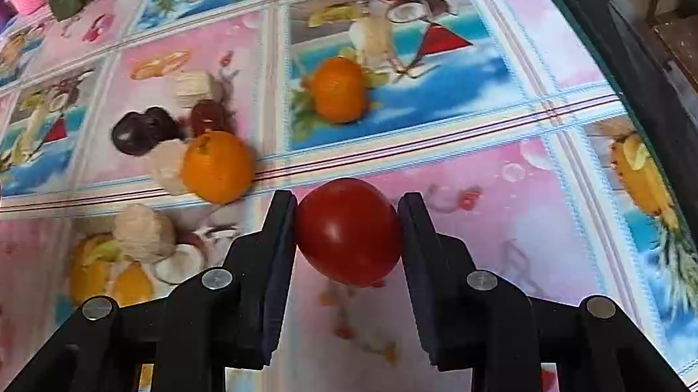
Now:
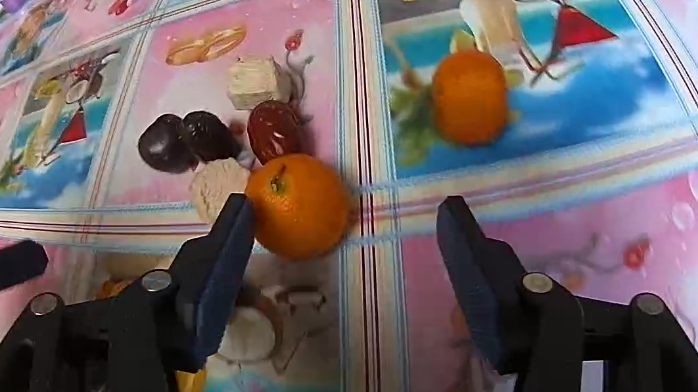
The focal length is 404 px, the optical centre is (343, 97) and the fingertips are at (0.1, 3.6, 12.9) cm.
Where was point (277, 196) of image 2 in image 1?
[201, 156]
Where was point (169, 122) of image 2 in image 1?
[133, 117]
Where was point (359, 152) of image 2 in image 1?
[266, 132]
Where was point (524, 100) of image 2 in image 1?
[387, 94]
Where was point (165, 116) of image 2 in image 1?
[130, 113]
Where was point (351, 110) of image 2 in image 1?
[263, 105]
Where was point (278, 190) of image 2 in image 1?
[202, 152]
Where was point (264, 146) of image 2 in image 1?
[199, 130]
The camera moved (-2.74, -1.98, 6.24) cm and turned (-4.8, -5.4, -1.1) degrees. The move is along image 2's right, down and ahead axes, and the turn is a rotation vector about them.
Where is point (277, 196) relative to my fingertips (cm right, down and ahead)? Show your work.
Same point in image 1: (201, 156)
Lens distortion: small
Without the rotation = (201, 156) rotated by (4.8, 5.4, 1.1) degrees = (243, 118)
Parallax in y = 118 − 196 = -78 px
Pixels from centre = 118 − 97 = 21 px
Depth = (focal length × move down − pixels from centre × move ahead) / parallax = (404 × (-1.98) − 21 × 6.24) / (-78) = (-799.92 − 131.04) / (-78) = -930.96 / (-78) = 11.9 cm
Right of the camera = (x − centre x) × depth / focal length = (277 − 343) × 11.9 / 404 = -1.9 cm
Down from the camera = (y − centre y) × depth / focal length = (196 − 97) × 11.9 / 404 = 2.9 cm
Offset = (right, down, depth) − fingertips = (-1.9, 2.9, 11.9) − (0.1, 3.6, 12.9) = (-2.0, -0.7, -1.0) cm
Would closing now pinch that exact spot? maybe
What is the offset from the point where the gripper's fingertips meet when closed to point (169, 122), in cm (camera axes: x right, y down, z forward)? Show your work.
Same point in image 1: (133, 117)
Lens distortion: noticeable, but triangulation still works here
Without the rotation = (133, 117) rotated by (4.8, 5.4, 1.1) degrees = (179, 79)
Parallax in y = 79 − 122 = -43 px
Pixels from centre = 79 − 97 = -18 px
Depth = (focal length × move down − pixels from centre × move ahead) / parallax = (404 × (-1.98) − (-18) × 6.24) / (-43) = (-799.92 − (-112.32)) / (-43) = -687.6 / (-43) = 16.0 cm
Right of the camera ≈ -7.4 cm
Down from the camera ≈ 1.1 cm
Offset = (right, down, depth) − fingertips = (-7.4, 1.1, 16.0) − (0.1, 3.6, 12.9) = (-7.5, -2.5, 3.1) cm
Would closing now pinch that exact spot? no
